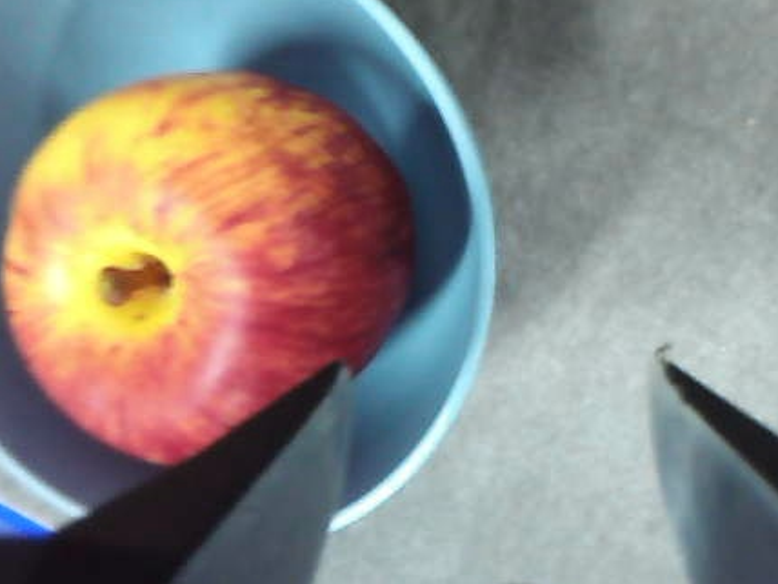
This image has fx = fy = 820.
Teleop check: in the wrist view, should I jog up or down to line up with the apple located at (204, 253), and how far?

1.8 cm up in the tool frame.

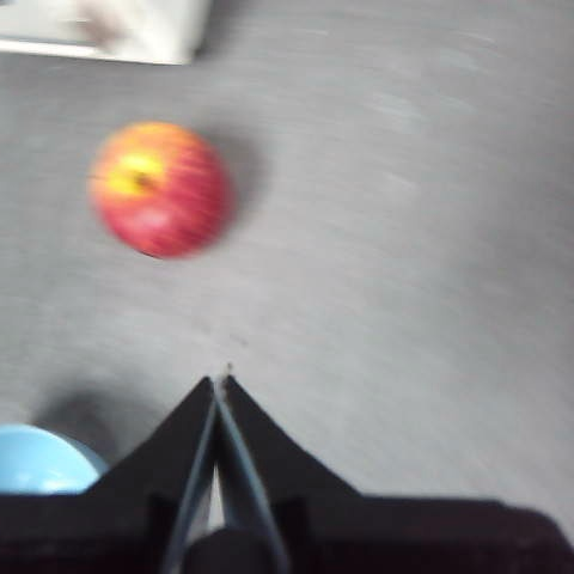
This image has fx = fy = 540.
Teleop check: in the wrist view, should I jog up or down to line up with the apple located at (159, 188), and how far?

1.8 cm up in the tool frame.

